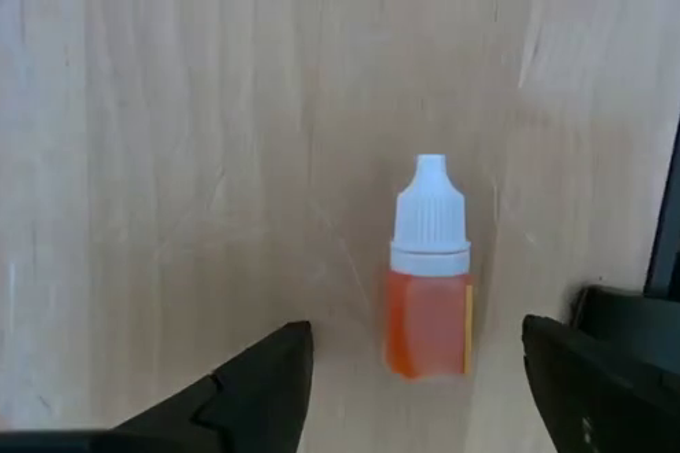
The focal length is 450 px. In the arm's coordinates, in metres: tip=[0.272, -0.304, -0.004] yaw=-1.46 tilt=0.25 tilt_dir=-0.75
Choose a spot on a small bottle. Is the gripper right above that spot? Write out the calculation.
Small bottle: at (429, 287)
Where the gripper would land: (414, 328)
Gap right in the image ~ 0.000 m
Gap up in the image ~ 0.013 m
Image right, in the arm's axes = (cos(yaw), sin(yaw)) = (cos(-1.46), sin(-1.46)) = (0.111, -0.994)
Image up, in the arm's axes = (-sin(yaw), cos(yaw)) = (0.994, 0.111)
Move = gap right * image right + gap up * image up = 0.000 * (0.111, -0.994) + 0.013 * (0.994, 0.111) = (0.013, 0.001) m
Goal = tip + move = (0.272, -0.304) + (0.013, 0.001) = (0.285, -0.303) m
Distance to move = sqrt(0.013**2 + 0.001**2) = 0.013 m
Lined up (within 0.02 m)? 0.013 < 0.02, so yes
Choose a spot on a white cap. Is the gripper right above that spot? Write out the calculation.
White cap: at (429, 245)
Where the gripper would land: (414, 328)
Gap right in the image ~ 0.000 m
Gap up in the image ~ 0.022 m
Image right, in the arm's axes = (cos(yaw), sin(yaw)) = (cos(-1.46), sin(-1.46)) = (0.111, -0.994)
Image up, in the arm's axes = (-sin(yaw), cos(yaw)) = (0.994, 0.111)
Move = gap right * image right + gap up * image up = 0.000 * (0.111, -0.994) + 0.022 * (0.994, 0.111) = (0.022, 0.002) m
Goal = tip + move = (0.272, -0.304) + (0.022, 0.002) = (0.294, -0.302) m
Distance to move = sqrt(0.022**2 + 0.002**2) = 0.022 m
Lined up (within 0.02 m)? 0.022 >= 0.02, so no
